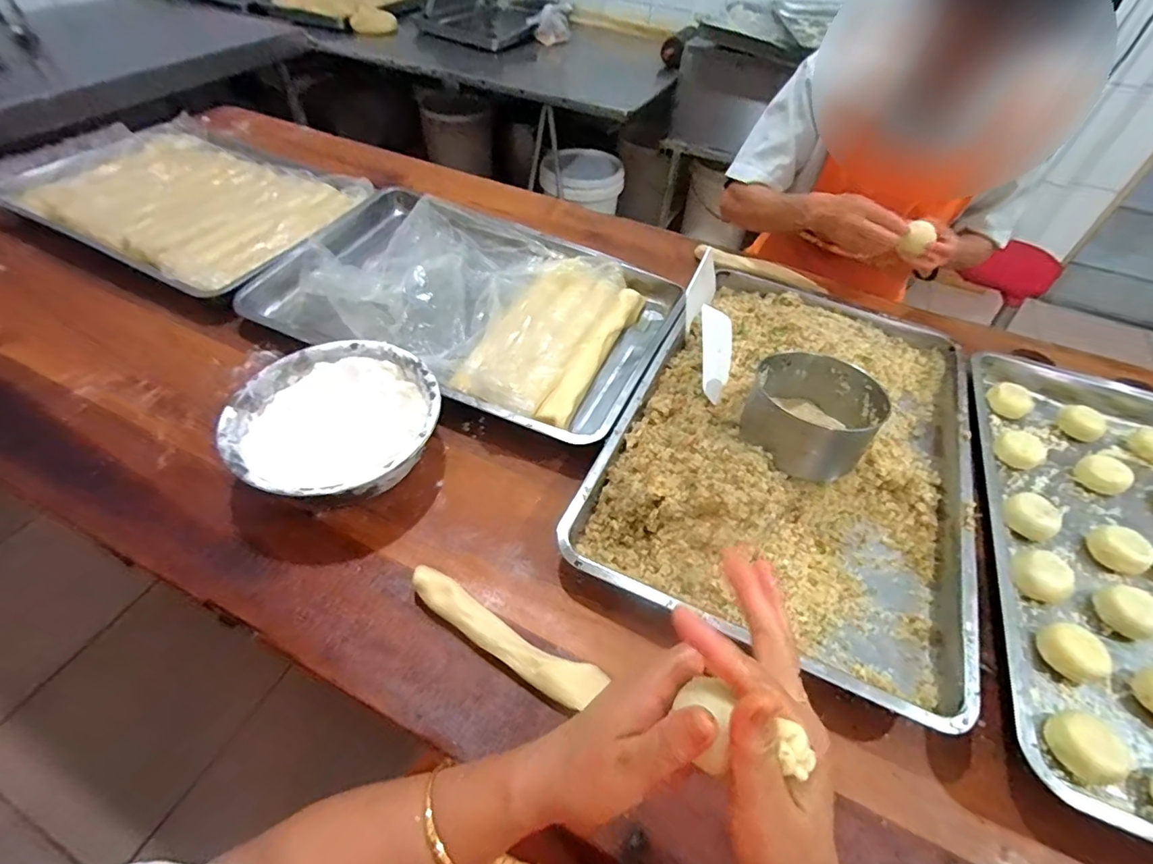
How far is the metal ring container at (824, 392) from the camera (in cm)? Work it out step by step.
Edge pixels: (756, 369), (869, 446)
Real span ≈ 15.5 cm
Span in pixels = √((869 - 756)² + (446 - 369)²) = 137 px
Focal length ≈ 510 px
Depth = focal length · real span / span in pixels = 510 · 15.5 / 137 = 57.7 cm
